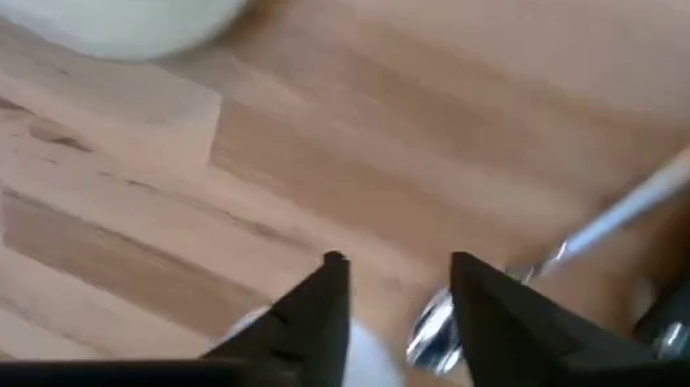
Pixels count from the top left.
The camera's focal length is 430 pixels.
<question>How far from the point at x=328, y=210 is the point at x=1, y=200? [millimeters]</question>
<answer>173 millimeters</answer>
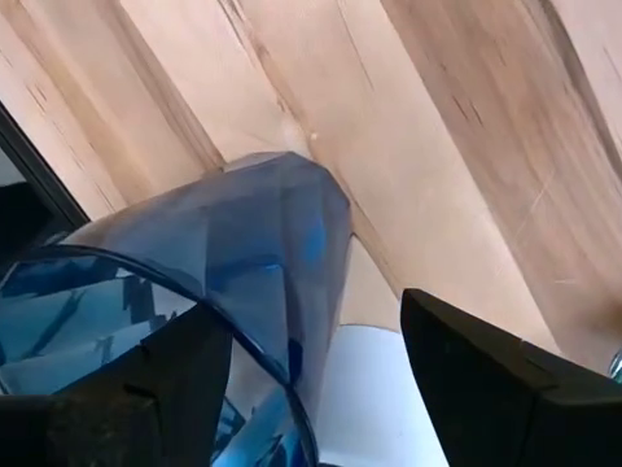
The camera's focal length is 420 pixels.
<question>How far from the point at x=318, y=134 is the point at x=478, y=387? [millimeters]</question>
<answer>121 millimeters</answer>
